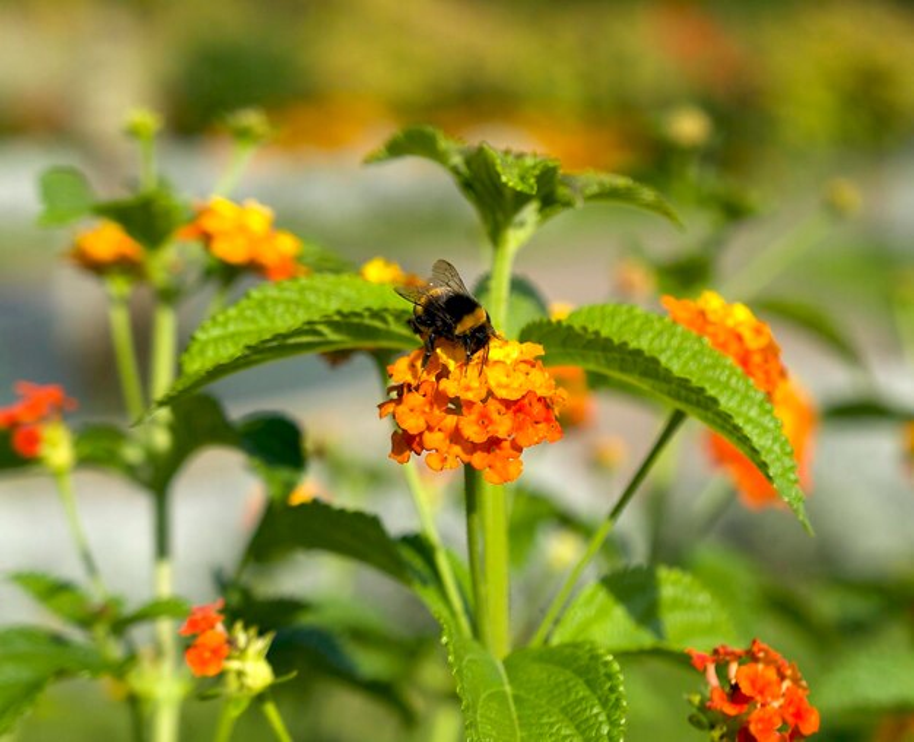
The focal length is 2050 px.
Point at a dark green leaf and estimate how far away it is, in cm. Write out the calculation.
Position in the image: (676, 380)
Endpoints: (536, 322), (796, 468)
Size in the image = sqrt((796 - 536)**2 + (468 - 322)**2) = 298 px
Physical size ~ 4.7 cm
Depth = focal length * physical size / size in the image = 2050 * 4.7 / 298 = 32.3 cm
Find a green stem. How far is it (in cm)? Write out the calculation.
Position in the image: (606, 529)
Endpoints: (533, 646), (679, 412)
Size in the image = sqrt((679 - 533)**2 + (646 - 412)**2) = 276 px
Physical size ~ 4.7 cm
Depth = focal length * physical size / size in the image = 2050 * 4.7 / 276 = 34.9 cm
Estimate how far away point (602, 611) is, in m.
0.357
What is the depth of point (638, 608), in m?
0.358
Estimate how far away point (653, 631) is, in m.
0.355
